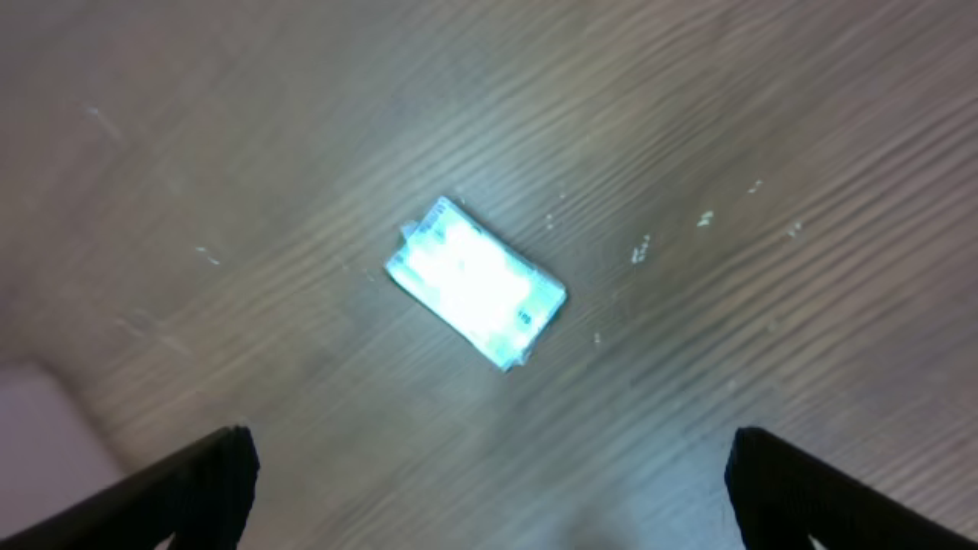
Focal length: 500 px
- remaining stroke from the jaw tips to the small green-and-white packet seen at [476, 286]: 167 mm
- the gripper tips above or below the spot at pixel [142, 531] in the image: above
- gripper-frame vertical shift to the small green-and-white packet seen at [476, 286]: down 46 mm
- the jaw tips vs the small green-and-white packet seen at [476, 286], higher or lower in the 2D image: lower
